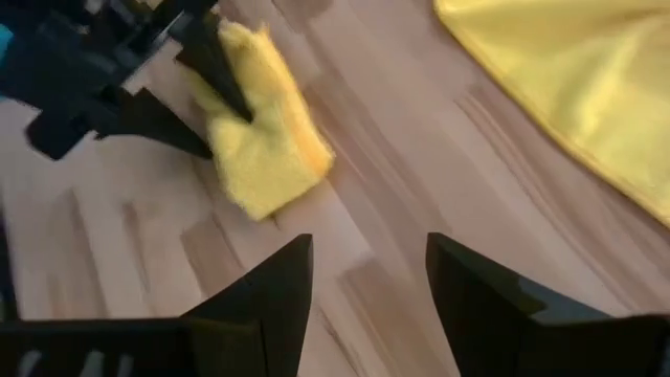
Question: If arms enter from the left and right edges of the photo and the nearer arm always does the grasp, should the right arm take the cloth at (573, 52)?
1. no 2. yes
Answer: 2

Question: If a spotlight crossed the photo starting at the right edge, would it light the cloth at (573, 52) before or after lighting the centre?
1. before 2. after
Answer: 1

